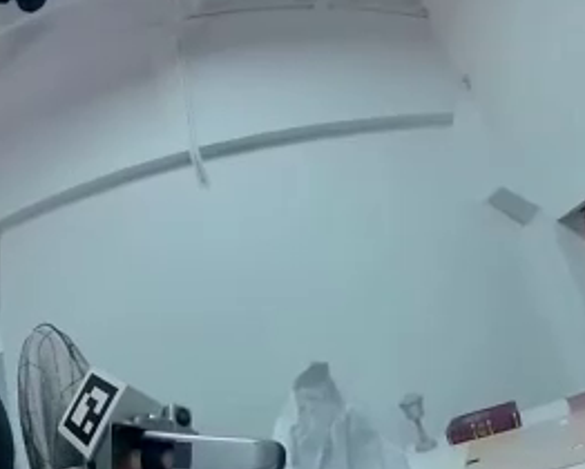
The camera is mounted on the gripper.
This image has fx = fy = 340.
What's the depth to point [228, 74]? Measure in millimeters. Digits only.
1665
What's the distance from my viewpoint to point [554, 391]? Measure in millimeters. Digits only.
1011
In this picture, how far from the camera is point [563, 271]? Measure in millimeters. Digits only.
1125
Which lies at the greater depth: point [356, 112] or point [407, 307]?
point [356, 112]
